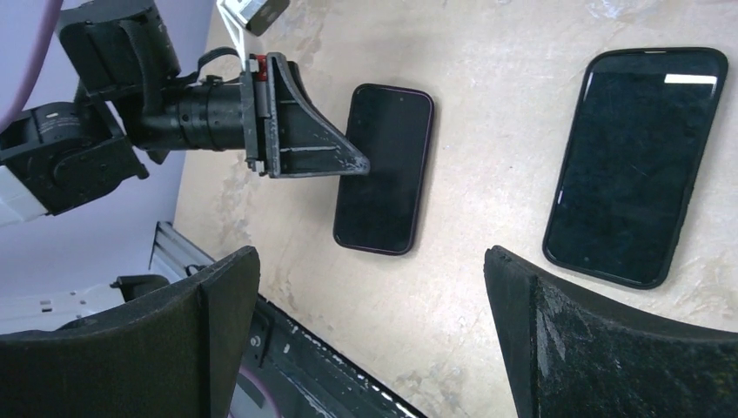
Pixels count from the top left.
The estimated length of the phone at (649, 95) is 15 cm.
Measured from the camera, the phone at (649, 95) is 24 cm away.
